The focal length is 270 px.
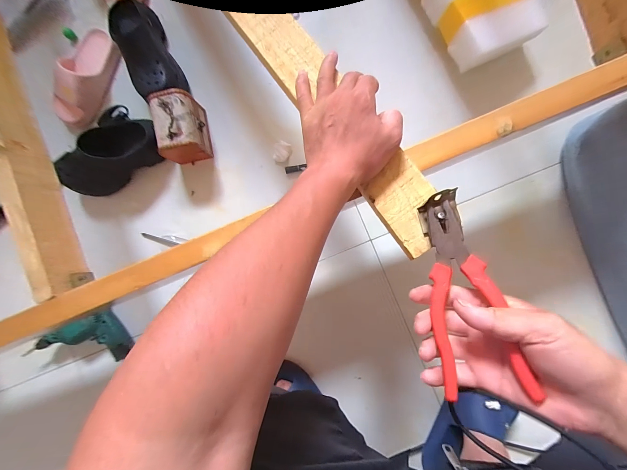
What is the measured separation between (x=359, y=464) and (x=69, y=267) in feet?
1.659

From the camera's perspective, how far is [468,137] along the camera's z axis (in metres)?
0.352

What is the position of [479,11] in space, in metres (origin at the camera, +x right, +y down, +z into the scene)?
(0.311, -0.419, 0.500)

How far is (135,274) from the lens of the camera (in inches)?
14.80

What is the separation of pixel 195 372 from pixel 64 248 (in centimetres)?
44.3

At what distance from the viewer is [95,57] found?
59.8cm

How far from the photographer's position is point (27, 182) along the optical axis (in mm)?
401

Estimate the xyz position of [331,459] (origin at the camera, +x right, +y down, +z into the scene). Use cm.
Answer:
(1.9, 24.7, 29.4)

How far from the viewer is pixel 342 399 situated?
2.006 feet

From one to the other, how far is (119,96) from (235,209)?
0.374 m

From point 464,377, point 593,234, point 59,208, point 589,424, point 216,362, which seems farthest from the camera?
point 593,234

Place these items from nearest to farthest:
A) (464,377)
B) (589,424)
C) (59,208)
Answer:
(589,424)
(464,377)
(59,208)

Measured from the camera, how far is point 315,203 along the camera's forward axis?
9.47 inches

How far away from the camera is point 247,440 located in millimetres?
152

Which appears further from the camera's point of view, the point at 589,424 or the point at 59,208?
the point at 59,208

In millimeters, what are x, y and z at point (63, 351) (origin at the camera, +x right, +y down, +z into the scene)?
(-635, 297, 679)

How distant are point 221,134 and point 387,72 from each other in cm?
43.2

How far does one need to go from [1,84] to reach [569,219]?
3.506 ft

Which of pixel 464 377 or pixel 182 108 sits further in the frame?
pixel 182 108

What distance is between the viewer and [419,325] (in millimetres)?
262

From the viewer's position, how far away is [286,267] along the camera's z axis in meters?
0.192

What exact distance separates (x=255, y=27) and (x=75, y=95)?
1.641 ft

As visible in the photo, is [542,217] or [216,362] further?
[542,217]
